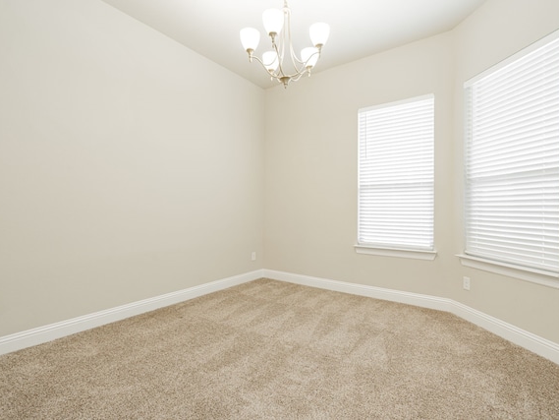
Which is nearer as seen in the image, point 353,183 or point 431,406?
point 431,406

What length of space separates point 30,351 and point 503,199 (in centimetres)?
388

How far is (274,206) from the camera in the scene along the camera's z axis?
14.1ft

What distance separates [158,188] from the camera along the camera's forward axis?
3.06 meters

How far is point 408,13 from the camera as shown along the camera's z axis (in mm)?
2651

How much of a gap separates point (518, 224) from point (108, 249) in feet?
11.5

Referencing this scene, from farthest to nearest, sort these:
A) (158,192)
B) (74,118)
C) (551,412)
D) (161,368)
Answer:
(158,192), (74,118), (161,368), (551,412)

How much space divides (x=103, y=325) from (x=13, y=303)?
2.27ft

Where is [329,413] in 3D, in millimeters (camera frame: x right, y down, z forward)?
(259, 1047, 1475)

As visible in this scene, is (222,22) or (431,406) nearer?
(431,406)

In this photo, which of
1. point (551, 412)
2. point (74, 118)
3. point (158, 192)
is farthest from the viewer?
point (158, 192)

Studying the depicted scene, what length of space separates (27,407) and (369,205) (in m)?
3.28

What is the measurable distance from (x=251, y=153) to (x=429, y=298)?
9.58ft

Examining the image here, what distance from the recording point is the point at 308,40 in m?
3.10

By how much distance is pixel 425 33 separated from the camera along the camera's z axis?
117 inches

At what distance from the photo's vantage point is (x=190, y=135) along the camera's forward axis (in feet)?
11.1

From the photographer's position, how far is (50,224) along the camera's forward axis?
231 centimetres

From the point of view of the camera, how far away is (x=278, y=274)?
4251mm

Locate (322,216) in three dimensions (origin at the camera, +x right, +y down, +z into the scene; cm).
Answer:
(58, 9, 383)

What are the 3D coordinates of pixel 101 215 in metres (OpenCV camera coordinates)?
(-1.59, 0.05, 2.61)

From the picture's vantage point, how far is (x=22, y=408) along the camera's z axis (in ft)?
5.01

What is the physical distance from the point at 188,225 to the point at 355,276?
2.11m

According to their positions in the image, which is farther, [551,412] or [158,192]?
[158,192]
